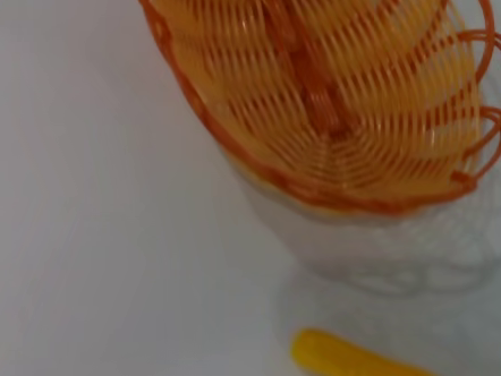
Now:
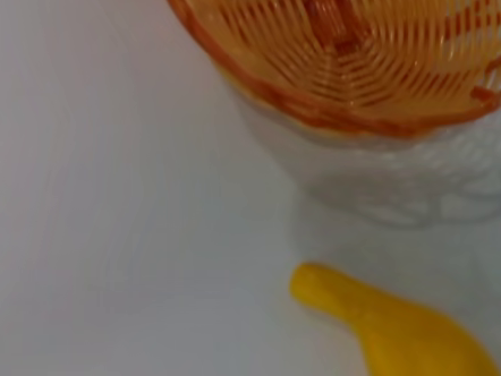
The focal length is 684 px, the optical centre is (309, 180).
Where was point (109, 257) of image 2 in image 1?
[124, 326]
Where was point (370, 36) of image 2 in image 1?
[360, 126]
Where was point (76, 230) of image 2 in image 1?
[94, 301]
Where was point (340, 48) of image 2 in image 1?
[334, 136]
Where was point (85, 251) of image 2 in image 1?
[103, 321]
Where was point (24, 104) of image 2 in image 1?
[49, 187]
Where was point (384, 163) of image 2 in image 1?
[375, 238]
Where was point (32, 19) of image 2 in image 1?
[57, 111]
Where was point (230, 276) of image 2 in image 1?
[236, 344]
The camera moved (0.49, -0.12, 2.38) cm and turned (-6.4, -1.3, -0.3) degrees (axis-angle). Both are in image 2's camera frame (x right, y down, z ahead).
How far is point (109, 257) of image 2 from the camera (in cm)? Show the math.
In image 1: (124, 326)
Lens distortion: small
Without the rotation = (124, 326) rotated by (6.4, 1.3, 0.3) degrees = (143, 246)
Shift in x = 143 - 109 = 34 px
Pixels from centre = 143 - 309 = -166 px
Depth = (focal length * move right - pixels from centre * move ahead) / shift = (684 * 0.49 - (-166) * 2.38) / 34 = (335.16 - (-395.08)) / 34 = 730.24 / 34 = 21.5 cm
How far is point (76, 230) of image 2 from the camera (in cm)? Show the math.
In image 1: (94, 301)
Lens distortion: small
Without the rotation = (94, 301) rotated by (6.4, 1.3, 0.3) degrees = (113, 222)
Shift in x = 113 - 76 = 37 px
Pixels from centre = 113 - 309 = -196 px
Depth = (focal length * move right - pixels from centre * move ahead) / shift = (684 * 0.49 - (-196) * 2.38) / 37 = (335.16 - (-466.48)) / 37 = 801.64 / 37 = 21.7 cm
